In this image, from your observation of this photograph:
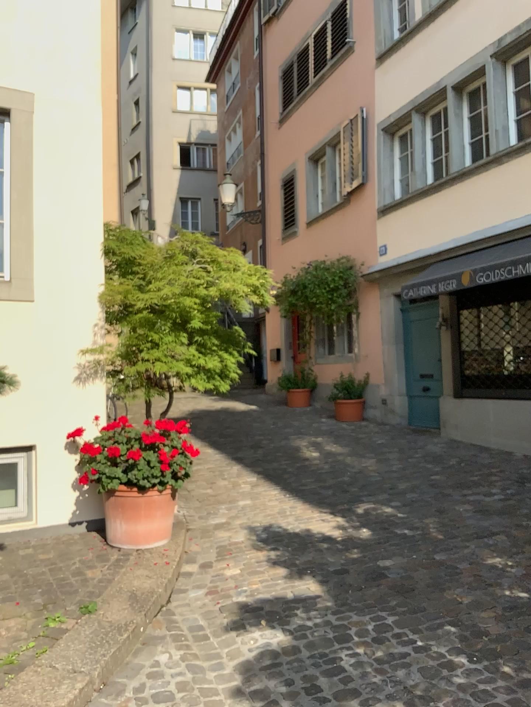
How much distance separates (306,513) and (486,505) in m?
1.51

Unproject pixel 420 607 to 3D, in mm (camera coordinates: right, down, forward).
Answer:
(807, 1346, 3119)

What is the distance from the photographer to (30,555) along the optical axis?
12.2ft

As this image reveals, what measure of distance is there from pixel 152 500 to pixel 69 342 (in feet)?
4.40

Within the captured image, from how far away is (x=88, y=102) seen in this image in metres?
4.51

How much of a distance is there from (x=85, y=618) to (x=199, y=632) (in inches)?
21.8

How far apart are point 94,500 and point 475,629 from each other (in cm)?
278

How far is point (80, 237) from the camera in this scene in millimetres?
4449

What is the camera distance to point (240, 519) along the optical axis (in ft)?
15.8

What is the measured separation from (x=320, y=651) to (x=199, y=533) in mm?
1899

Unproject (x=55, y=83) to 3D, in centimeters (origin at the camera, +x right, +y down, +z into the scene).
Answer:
(-157, -200, 441)

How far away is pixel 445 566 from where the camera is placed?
3664 mm

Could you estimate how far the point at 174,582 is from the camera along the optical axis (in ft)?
11.5

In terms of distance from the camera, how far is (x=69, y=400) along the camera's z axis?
437 centimetres

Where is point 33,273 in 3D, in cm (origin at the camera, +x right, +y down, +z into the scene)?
(-168, -56, 428)

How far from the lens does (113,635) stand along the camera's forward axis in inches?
107

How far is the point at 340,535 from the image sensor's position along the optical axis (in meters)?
4.30

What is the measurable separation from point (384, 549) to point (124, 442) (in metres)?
1.89
